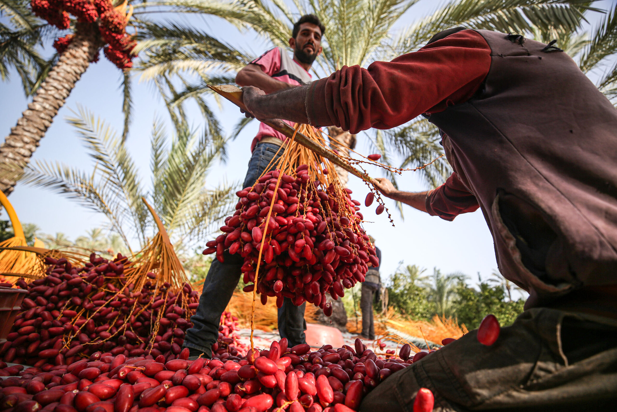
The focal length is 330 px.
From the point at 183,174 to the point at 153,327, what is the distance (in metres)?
4.21

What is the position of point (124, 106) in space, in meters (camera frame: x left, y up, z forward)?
(4.20, 2.28, 7.51)

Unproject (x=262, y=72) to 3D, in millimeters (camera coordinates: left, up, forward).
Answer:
(234, 677, 1670)

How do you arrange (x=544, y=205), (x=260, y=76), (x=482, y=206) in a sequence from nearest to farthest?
1. (x=544, y=205)
2. (x=482, y=206)
3. (x=260, y=76)

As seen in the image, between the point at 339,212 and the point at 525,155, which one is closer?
the point at 525,155

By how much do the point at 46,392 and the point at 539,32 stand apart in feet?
28.1

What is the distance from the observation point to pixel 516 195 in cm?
82

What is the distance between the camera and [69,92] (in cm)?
558

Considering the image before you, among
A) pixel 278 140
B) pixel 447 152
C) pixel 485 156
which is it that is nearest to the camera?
pixel 485 156

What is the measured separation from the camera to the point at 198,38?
572cm

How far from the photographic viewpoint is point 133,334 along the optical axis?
1760 millimetres

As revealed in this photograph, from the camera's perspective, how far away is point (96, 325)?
5.90 feet

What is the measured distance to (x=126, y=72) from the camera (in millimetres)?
6355

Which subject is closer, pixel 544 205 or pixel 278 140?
pixel 544 205

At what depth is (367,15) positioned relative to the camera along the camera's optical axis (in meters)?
5.24

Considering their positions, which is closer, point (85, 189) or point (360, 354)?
point (360, 354)

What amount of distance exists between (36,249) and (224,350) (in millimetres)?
1540

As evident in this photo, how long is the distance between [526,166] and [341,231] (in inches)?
27.5

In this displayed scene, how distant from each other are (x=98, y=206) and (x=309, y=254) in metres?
5.11

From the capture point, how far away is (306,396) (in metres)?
0.87

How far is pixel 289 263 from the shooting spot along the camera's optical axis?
1.22 meters

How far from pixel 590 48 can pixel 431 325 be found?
19.4ft

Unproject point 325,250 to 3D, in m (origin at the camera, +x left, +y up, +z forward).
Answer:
(-0.06, -0.17, 1.25)
